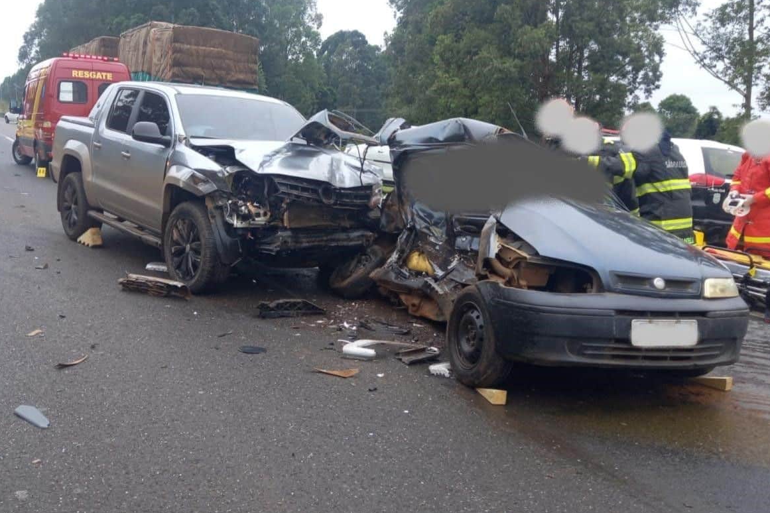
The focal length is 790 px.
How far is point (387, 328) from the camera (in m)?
6.016
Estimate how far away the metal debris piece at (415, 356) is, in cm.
525.8
